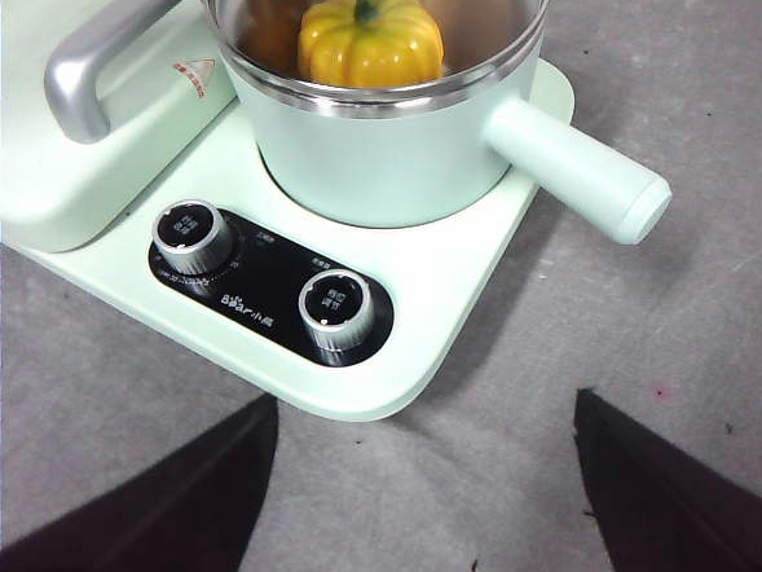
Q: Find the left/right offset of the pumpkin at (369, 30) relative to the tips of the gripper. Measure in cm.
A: left by 2.9 cm
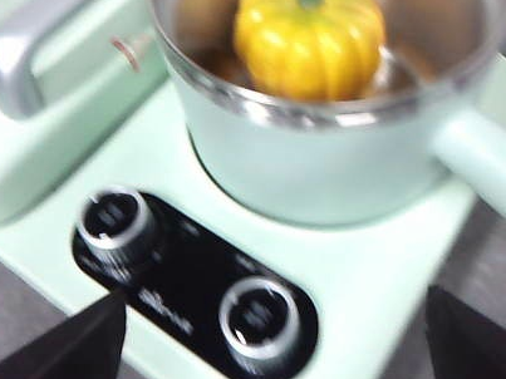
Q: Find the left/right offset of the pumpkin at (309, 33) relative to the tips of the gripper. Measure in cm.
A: right by 1.7 cm
